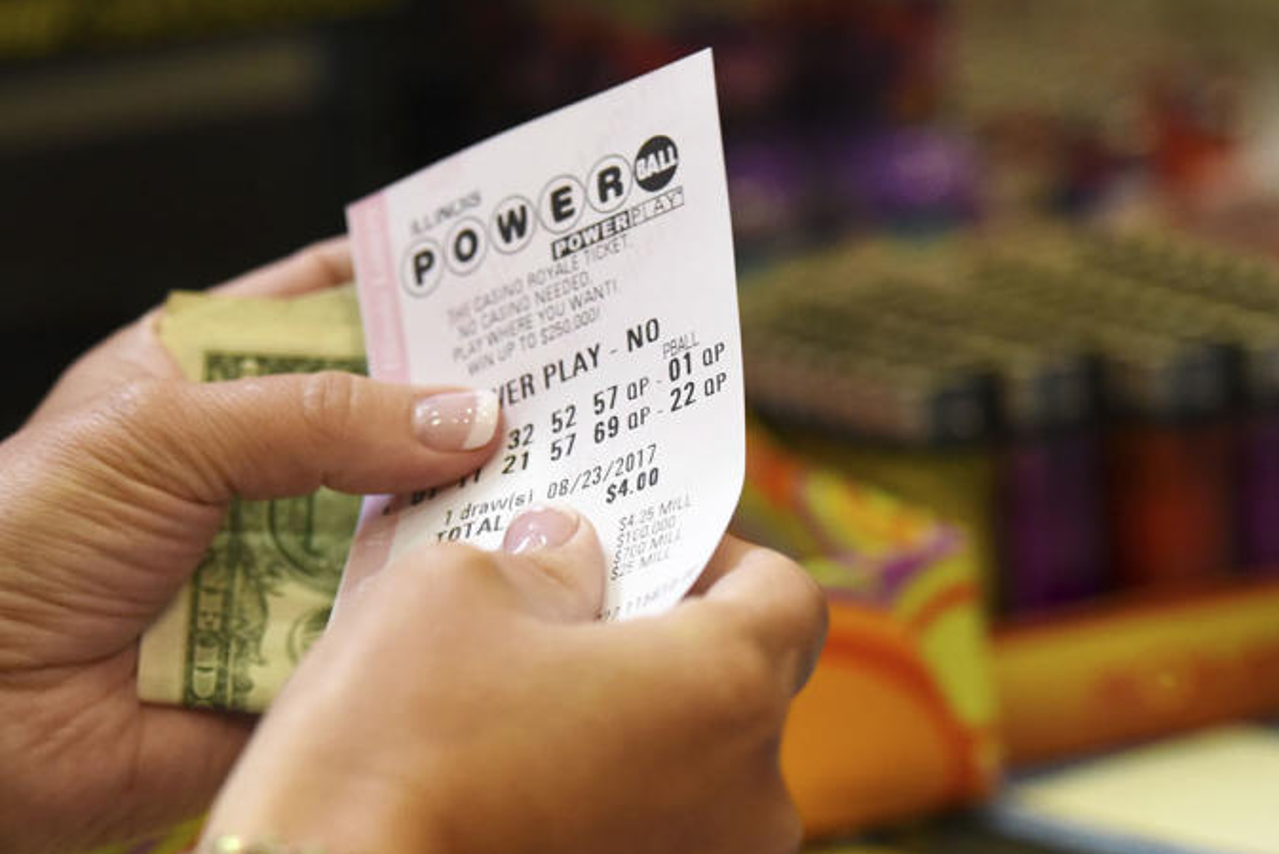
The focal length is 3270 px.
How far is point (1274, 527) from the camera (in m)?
0.799
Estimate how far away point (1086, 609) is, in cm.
78.1
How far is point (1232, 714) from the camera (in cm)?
78.6
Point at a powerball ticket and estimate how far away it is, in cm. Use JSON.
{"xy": [572, 329], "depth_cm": 53.8}
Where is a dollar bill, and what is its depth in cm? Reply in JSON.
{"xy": [253, 539], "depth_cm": 58.0}
